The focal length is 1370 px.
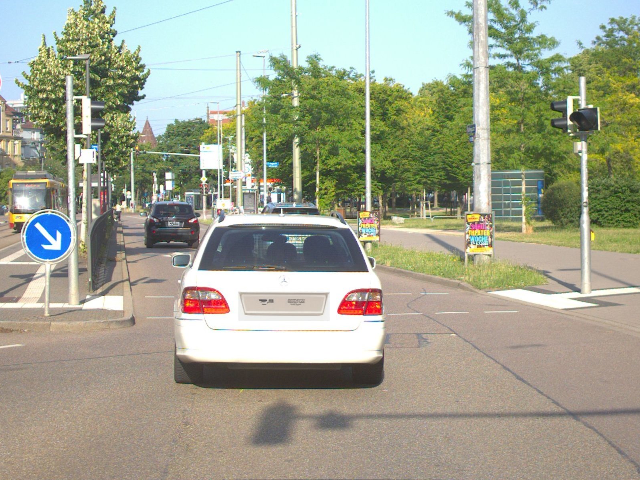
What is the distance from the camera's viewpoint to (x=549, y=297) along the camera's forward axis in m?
21.3

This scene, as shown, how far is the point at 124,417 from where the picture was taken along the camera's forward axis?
979cm

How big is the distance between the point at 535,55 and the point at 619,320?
3202cm

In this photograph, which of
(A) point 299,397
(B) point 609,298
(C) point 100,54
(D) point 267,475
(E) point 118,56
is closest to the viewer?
(D) point 267,475

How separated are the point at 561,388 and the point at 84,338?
6118mm

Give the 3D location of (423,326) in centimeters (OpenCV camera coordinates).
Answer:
(129, 107, 1712)

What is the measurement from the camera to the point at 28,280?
953 inches

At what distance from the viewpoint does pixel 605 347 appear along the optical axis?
14528 millimetres

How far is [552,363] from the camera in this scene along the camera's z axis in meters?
13.2

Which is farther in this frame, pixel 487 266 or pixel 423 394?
pixel 487 266

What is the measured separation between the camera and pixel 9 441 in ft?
28.8

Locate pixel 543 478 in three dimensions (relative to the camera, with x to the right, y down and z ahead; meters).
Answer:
(1.26, 1.33, 7.70)

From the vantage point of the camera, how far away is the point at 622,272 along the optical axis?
2521 centimetres

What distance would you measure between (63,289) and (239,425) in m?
14.1

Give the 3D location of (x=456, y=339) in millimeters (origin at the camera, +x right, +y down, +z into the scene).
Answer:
(1530, 1111, 15406)

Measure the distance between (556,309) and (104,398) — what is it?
9.88 meters

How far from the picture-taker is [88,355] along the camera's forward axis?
13.8 m

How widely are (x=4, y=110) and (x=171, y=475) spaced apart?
14.1 meters

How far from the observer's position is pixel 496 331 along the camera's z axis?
53.6 feet

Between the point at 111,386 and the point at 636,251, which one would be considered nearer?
the point at 111,386

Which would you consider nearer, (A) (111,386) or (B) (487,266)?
(A) (111,386)

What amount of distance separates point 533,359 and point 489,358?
17.2 inches

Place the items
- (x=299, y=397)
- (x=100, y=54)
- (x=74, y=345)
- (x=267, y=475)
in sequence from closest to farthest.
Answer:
(x=267, y=475) → (x=299, y=397) → (x=74, y=345) → (x=100, y=54)
